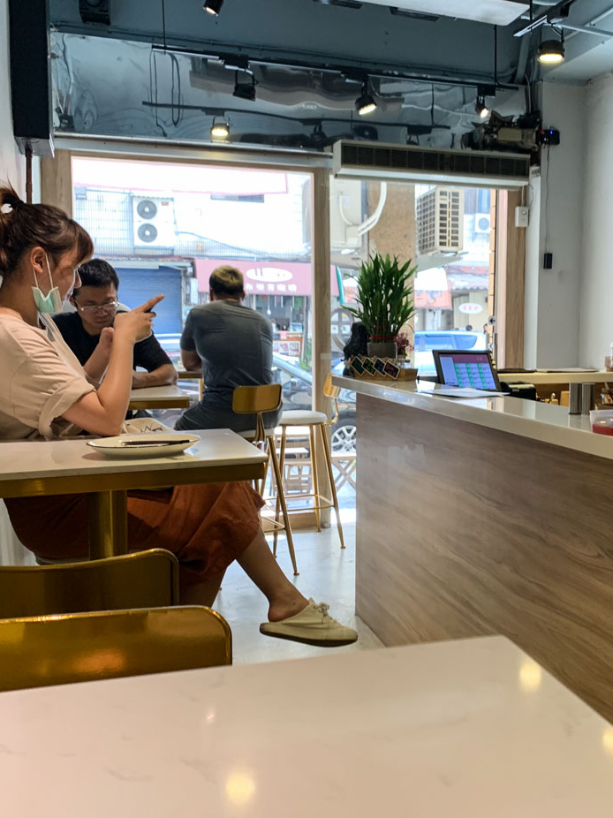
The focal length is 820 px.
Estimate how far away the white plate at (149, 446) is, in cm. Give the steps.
Edges: (87, 444), (197, 441)
True span ≈ 29.5 cm
Span in the image = √((197 − 87)² + (444 − 441)²) = 110 px
Depth = focal length × true span ÷ span in the image = 820 × 29.5 ÷ 110 = 219.9 cm
